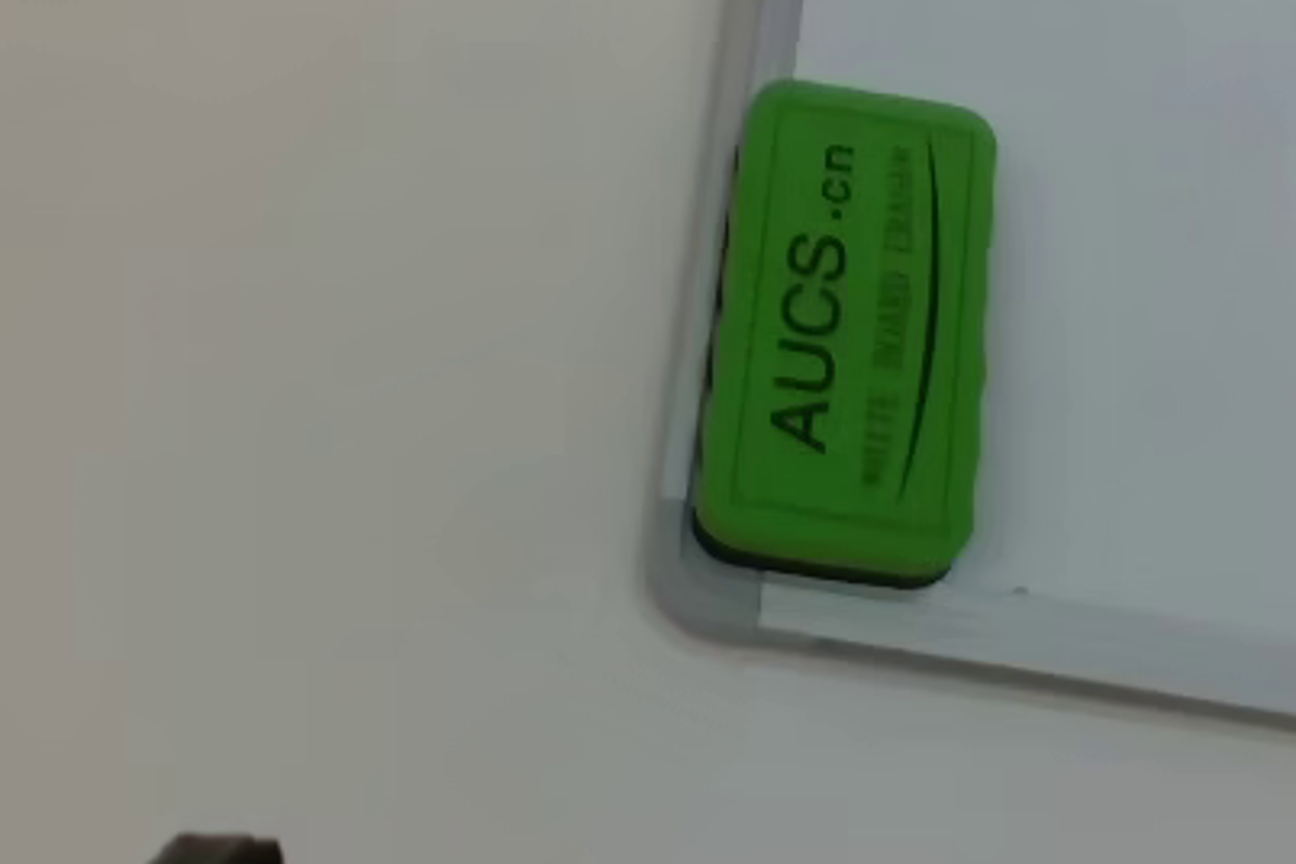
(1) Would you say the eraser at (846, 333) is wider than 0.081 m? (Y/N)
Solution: N
